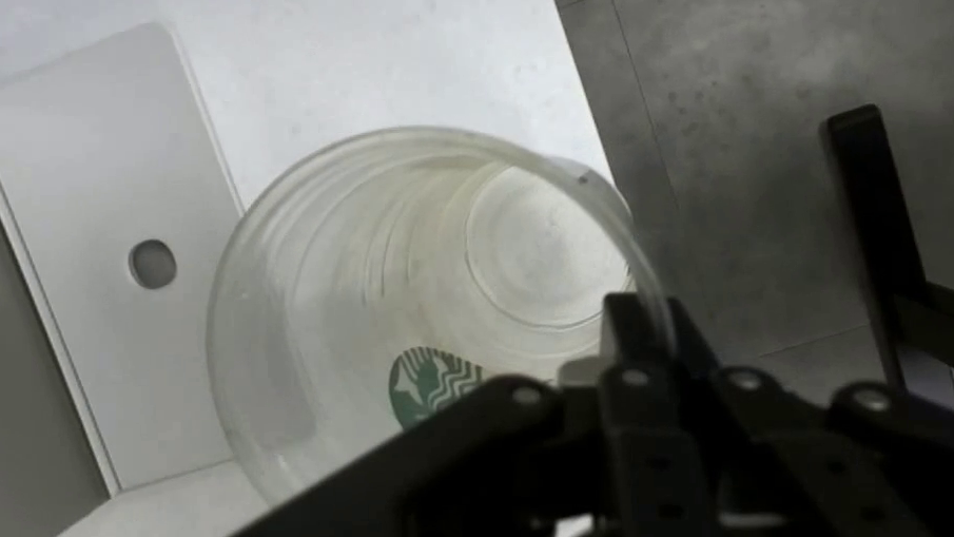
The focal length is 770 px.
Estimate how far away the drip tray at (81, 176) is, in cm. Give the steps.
Real span ~ 17.5 cm
Opposite edges: (60, 59), (223, 461)
Apparent span = sqrt((223 - 60)**2 + (461 - 59)**2) = 434 px
Distance from the camera = focal length * real span / apparent span = 770 * 17.5 / 434 = 31.0 cm
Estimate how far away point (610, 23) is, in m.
1.157
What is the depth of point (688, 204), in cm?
117.3
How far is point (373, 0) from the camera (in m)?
0.316
